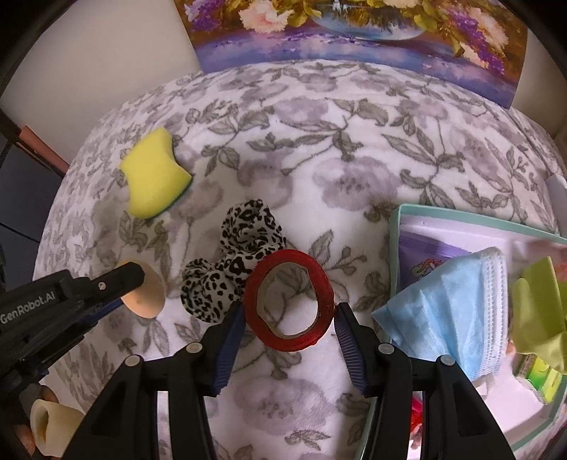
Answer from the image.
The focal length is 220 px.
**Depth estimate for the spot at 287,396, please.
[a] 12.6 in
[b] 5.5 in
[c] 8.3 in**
b

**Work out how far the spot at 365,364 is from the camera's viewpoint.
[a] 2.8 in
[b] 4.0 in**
a

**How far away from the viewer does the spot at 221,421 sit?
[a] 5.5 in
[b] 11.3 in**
a

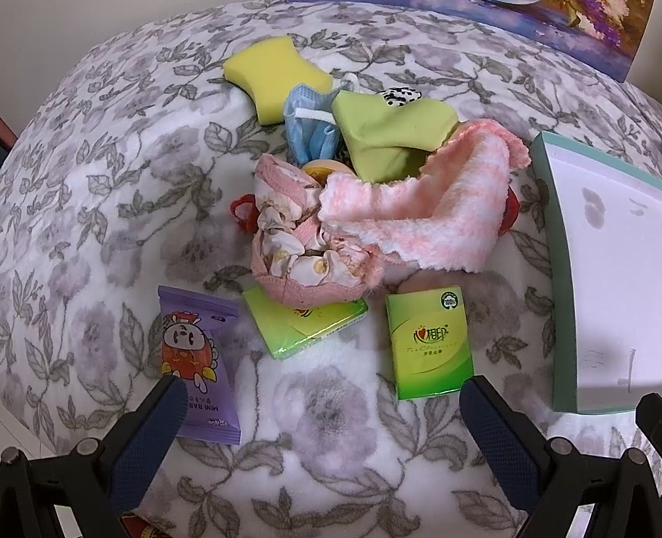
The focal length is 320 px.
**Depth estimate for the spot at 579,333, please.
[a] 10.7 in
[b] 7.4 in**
b

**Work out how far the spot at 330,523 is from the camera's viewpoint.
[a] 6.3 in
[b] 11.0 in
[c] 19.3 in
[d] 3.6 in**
a

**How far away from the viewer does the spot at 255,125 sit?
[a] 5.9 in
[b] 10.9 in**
b

